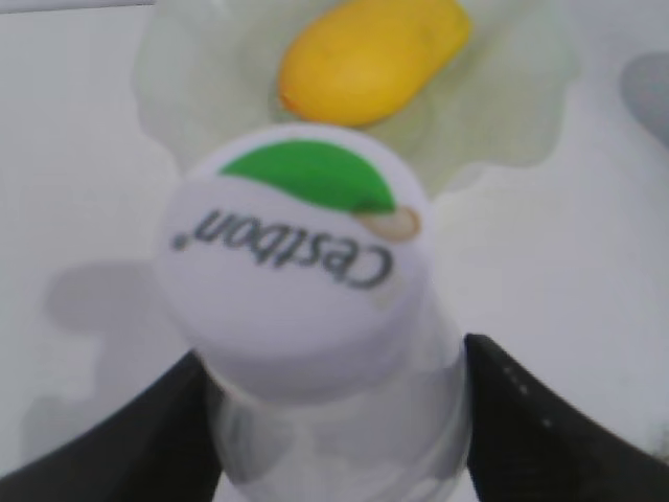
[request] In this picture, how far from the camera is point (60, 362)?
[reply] 226mm
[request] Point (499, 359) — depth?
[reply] 103mm
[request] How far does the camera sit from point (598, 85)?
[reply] 313mm
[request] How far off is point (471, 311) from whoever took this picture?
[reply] 242mm
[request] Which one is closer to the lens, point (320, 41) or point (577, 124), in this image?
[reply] point (320, 41)
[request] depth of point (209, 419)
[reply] 98mm
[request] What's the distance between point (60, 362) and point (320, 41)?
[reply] 187mm
